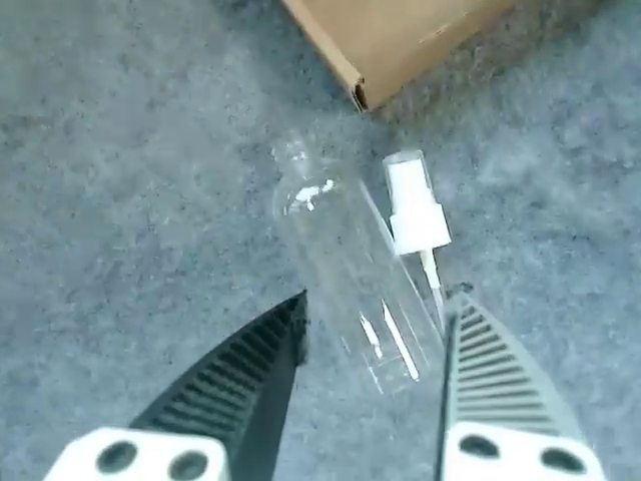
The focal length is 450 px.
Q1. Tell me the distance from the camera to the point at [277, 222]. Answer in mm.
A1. 213mm

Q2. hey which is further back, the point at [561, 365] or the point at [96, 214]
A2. the point at [96, 214]

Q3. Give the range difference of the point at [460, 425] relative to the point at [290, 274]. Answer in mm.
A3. -133mm

